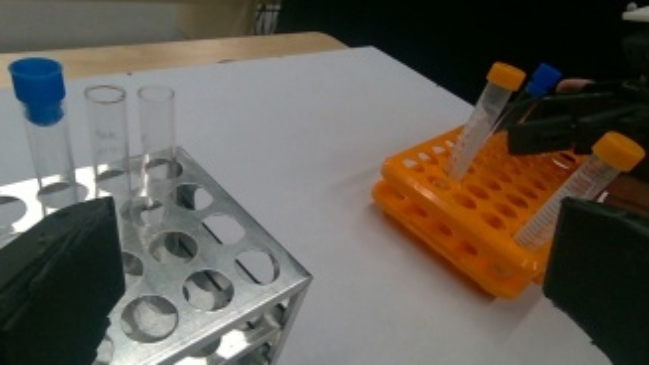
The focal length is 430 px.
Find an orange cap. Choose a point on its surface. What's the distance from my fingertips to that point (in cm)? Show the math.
Where the fingertips would meet: pixel (325, 211), depth ≈ 11.2 cm
Orange cap: pixel (616, 149), depth ≈ 22.1 cm
Forward = object depth - fingertip depth = 22.1 - 11.2 = 10.9 cm
Right of the fingertips ≈ 16.0 cm
Down from the fingertips ≈ -3.0 cm
Straight-line distance = √(forward² + right² + down²) = √(10.9² + 16.0² + (-3.0)²) = 19.6 cm
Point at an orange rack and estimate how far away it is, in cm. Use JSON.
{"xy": [465, 215], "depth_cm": 28.3}
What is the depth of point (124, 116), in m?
0.169
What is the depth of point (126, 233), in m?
0.168
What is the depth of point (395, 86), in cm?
55.9
